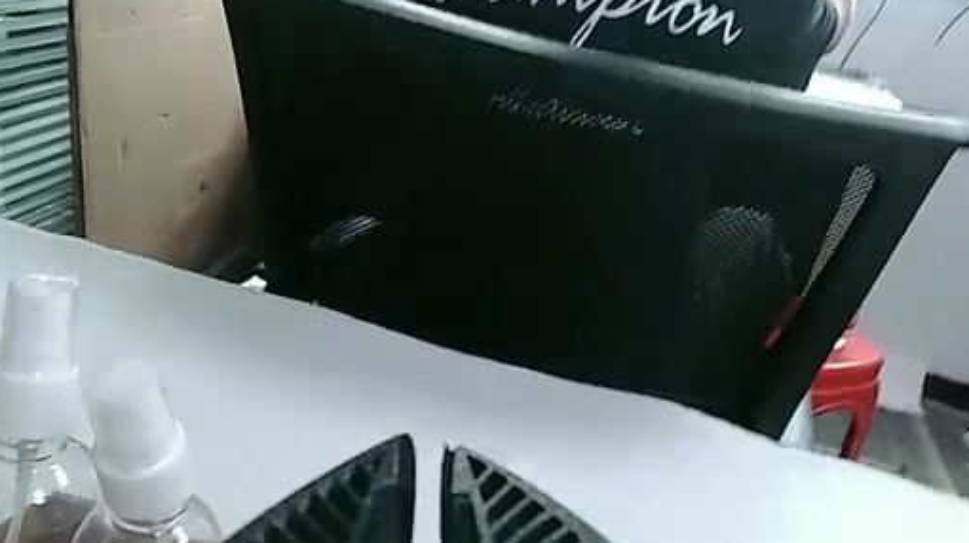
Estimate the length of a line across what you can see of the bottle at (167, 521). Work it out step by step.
Physical size ≈ 3.2 cm
Endpoints: (93, 510), (217, 529)
Size in the image = √((217 − 93)² + (529 − 510)²) = 125 px
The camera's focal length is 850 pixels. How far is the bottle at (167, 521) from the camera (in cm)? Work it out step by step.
Depth = focal length × physical size ÷ size in the image = 850 × 3.2 ÷ 125 = 21.8 cm
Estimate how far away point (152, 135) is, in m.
1.23
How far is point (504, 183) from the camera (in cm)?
53.5
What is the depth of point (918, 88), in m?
1.79
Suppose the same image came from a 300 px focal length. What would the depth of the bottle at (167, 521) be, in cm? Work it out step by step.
Depth = focal length × physical size ÷ size in the image = 300 × 3.2 ÷ 125 = 7.7 cm
